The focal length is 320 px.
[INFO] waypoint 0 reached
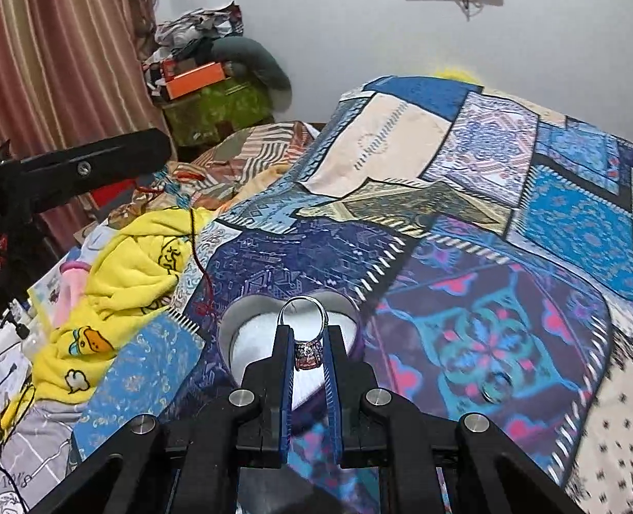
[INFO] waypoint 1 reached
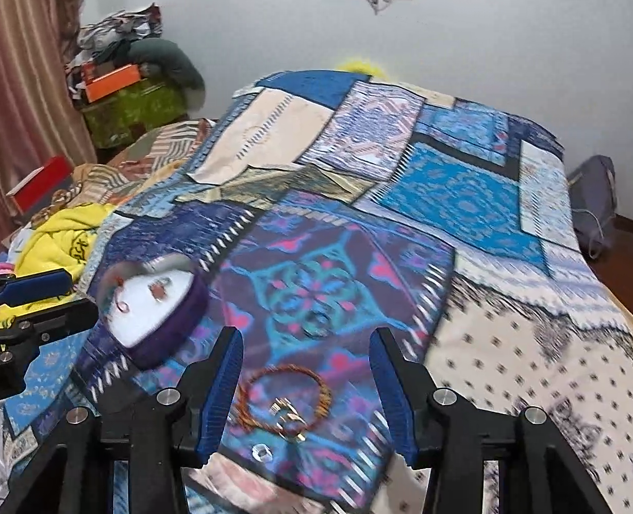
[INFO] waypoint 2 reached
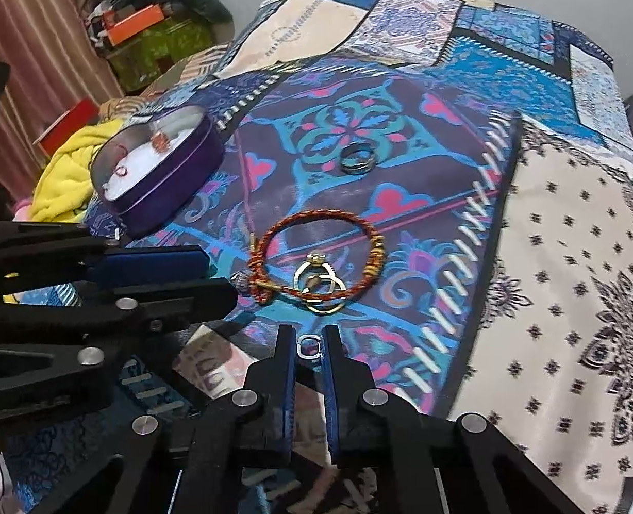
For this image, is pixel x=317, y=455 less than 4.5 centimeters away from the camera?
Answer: no
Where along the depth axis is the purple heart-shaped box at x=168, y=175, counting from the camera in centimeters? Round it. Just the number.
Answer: 17
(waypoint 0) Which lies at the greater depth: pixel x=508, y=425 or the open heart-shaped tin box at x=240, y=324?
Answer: open heart-shaped tin box at x=240, y=324
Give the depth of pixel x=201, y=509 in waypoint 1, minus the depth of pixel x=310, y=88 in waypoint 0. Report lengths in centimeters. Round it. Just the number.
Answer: -136
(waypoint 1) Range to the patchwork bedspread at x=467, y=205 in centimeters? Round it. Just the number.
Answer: 46
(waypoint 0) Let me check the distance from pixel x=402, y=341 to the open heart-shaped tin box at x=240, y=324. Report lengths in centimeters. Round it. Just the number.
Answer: 12
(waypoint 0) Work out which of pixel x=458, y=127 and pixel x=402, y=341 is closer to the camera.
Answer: pixel x=402, y=341
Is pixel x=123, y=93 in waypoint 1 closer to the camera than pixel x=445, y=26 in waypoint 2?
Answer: no
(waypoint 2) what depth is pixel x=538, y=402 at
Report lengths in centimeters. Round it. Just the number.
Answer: 10
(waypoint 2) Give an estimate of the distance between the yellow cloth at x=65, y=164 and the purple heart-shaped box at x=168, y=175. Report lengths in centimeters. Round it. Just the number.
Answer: 42
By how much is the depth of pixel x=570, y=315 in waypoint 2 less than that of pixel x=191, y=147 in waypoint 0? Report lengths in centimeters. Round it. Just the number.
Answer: 149
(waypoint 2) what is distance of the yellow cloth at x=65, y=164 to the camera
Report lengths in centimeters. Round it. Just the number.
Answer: 40
